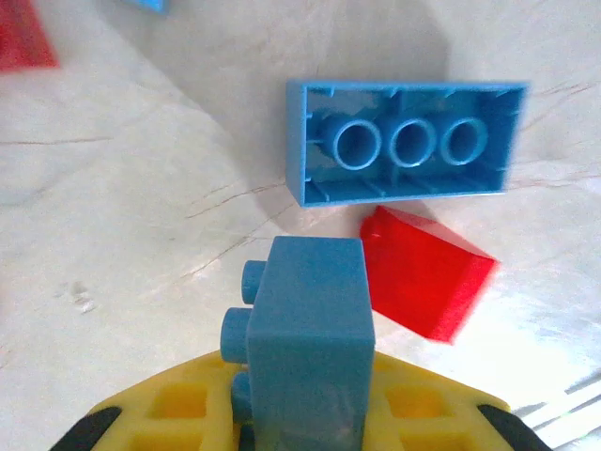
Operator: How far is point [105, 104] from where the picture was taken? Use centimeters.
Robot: 10.0
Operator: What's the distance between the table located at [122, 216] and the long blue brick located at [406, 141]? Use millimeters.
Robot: 87
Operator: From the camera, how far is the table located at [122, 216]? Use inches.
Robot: 4.4
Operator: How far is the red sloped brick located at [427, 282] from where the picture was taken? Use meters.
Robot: 0.116
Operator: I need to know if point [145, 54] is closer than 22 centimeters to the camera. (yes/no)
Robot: Yes.
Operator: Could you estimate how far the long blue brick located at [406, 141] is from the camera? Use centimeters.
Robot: 10.4
